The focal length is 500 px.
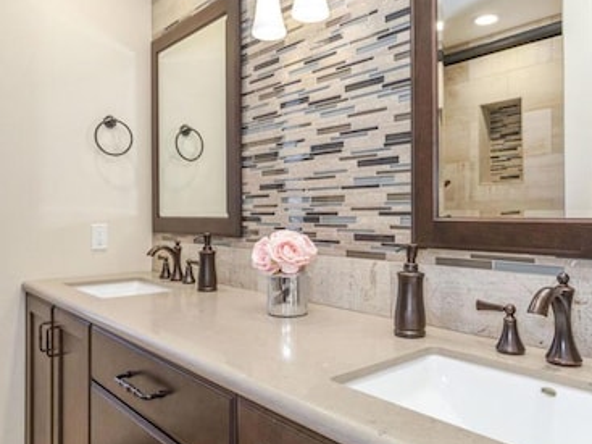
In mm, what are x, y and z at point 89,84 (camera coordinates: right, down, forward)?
(-949, -634, 2331)

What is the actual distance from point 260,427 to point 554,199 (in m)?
0.76

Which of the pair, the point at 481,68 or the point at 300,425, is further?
the point at 481,68

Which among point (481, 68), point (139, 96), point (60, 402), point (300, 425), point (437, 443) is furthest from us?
point (139, 96)

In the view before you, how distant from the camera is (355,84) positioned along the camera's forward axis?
1.47 metres

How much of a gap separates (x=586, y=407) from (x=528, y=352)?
0.20 meters

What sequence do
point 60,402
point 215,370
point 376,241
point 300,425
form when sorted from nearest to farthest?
1. point 300,425
2. point 215,370
3. point 376,241
4. point 60,402

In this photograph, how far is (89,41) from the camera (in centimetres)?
233

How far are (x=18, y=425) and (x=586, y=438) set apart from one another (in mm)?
2144

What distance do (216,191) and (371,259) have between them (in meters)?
0.87

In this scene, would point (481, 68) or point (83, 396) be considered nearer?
point (481, 68)

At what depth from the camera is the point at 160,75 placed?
2.45m

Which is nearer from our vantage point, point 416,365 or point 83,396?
point 416,365

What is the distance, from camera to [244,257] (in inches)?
75.8

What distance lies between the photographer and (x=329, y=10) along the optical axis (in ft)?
5.06

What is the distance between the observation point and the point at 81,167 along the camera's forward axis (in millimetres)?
2307

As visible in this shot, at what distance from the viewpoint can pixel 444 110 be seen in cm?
123

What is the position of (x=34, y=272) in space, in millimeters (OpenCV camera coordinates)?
(-1113, 213, 2177)

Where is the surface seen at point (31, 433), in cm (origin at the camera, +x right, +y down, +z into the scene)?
(-107, 86, 208)

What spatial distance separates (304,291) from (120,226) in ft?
4.34

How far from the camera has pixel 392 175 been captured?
137 cm

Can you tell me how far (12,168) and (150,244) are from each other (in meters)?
0.70

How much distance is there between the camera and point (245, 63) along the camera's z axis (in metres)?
1.92
